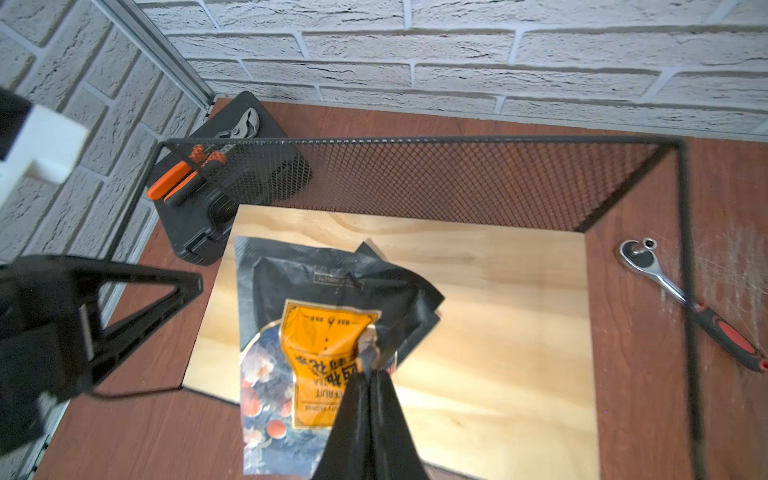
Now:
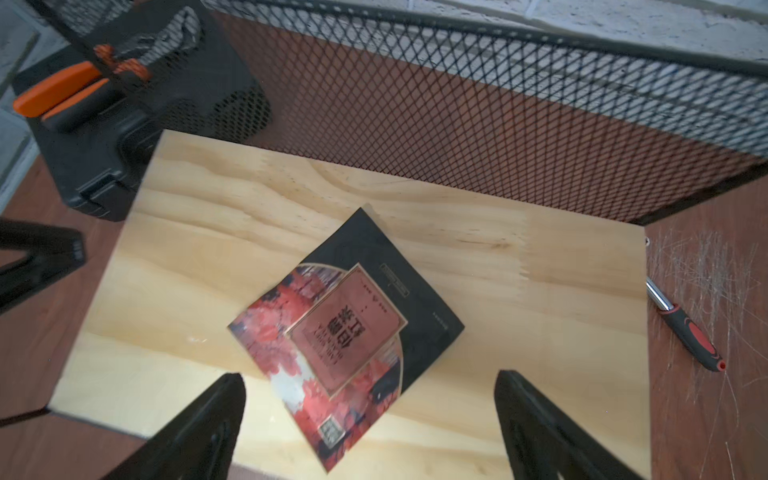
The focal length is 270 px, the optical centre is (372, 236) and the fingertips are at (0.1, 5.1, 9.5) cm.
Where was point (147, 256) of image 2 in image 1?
[232, 287]
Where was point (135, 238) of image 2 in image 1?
[225, 276]
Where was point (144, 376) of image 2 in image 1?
[235, 363]
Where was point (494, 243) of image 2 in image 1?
[461, 256]
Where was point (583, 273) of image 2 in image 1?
[532, 273]
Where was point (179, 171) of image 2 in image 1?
[249, 230]
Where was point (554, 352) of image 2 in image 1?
[511, 334]
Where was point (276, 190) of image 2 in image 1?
[308, 235]
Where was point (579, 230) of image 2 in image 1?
[529, 241]
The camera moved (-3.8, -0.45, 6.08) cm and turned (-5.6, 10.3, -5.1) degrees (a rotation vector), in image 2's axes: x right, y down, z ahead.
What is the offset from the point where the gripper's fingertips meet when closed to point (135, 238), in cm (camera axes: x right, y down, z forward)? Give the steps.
In image 1: (225, 276)
Lens distortion: small
Without the rotation = (225, 276) rotated by (5.6, -10.3, 5.1) degrees = (154, 236)
Parallax in x = 154 − 135 = 19 px
Pixels from centre = 154 − 372 = -218 px
Depth = (focal length × move right − pixels from centre × move ahead) / parallax = (270 × (-3.8) − (-218) × 6.08) / 19 = (-1026 − (-1325.44)) / 19 = 299.44 / 19 = 15.8 cm
Right of the camera = (x − centre x) × depth / focal length = (135 − 372) × 15.8 / 270 = -13.9 cm
Down from the camera = (y − centre y) × depth / focal length = (238 − 236) × 15.8 / 270 = 0.1 cm
Offset = (right, down, depth) − fingertips = (-13.9, 0.1, 15.8) − (0.1, 5.1, 9.5) = (-14.0, -5.0, 6.3) cm
Would the fingertips close on that exact spot? no
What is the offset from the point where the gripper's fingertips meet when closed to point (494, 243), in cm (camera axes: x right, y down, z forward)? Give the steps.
In image 1: (461, 256)
Lens distortion: small
Without the rotation = (461, 256) rotated by (5.6, -10.3, 5.1) degrees = (409, 235)
Parallax in x = 409 − 494 = -85 px
Pixels from centre = 409 − 372 = 37 px
Depth = (focal length × move right − pixels from centre × move ahead) / parallax = (270 × (-3.8) − 37 × 6.08) / (-85) = (-1026 − 224.96) / (-85) = -1250.96 / (-85) = 14.7 cm
Right of the camera = (x − centre x) × depth / focal length = (494 − 372) × 14.7 / 270 = 6.6 cm
Down from the camera = (y − centre y) × depth / focal length = (243 − 236) × 14.7 / 270 = 0.4 cm
Offset = (right, down, depth) − fingertips = (6.6, 0.4, 14.7) − (0.1, 5.1, 9.5) = (6.5, -4.7, 5.2) cm
Would the fingertips close on that exact spot? no
